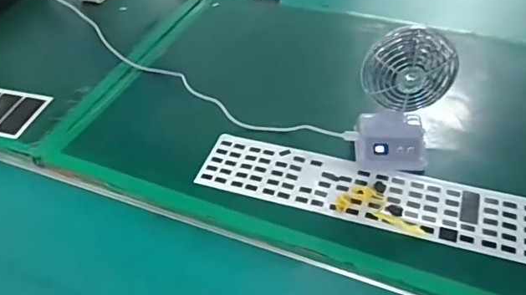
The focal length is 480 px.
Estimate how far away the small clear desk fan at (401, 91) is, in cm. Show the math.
Edges: (413, 26), (401, 171)
Physical size ≈ 16.4 cm
Apparent size = sqrt((413 - 401)^2 + (171 - 26)^2) = 145 px
Distance from the camera = focal length * physical size / apparent size = 480 * 16.4 / 145 = 54.3 cm
